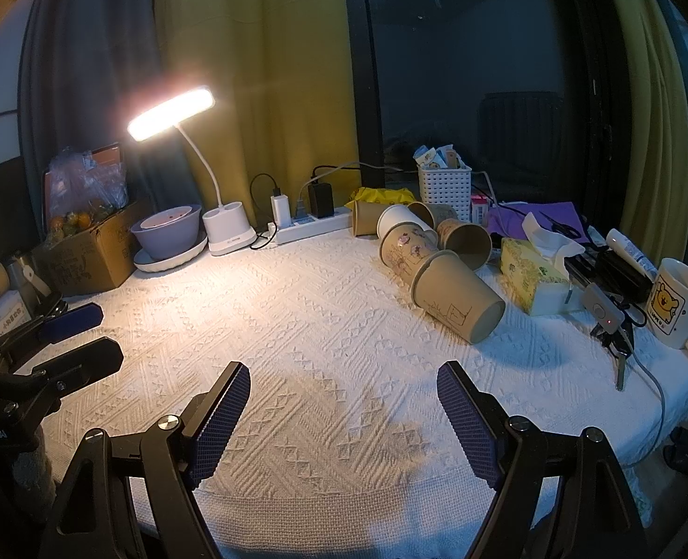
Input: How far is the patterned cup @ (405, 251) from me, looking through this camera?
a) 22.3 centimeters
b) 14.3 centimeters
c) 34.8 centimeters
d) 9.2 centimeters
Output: c) 34.8 centimeters
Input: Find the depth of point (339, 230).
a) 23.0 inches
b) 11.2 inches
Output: a) 23.0 inches
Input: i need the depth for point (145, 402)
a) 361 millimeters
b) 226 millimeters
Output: b) 226 millimeters
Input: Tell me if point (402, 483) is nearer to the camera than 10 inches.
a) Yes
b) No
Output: a) Yes
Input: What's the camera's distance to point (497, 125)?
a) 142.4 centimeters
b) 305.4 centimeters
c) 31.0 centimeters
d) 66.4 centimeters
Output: d) 66.4 centimeters
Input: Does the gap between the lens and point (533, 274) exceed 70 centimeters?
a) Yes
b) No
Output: b) No
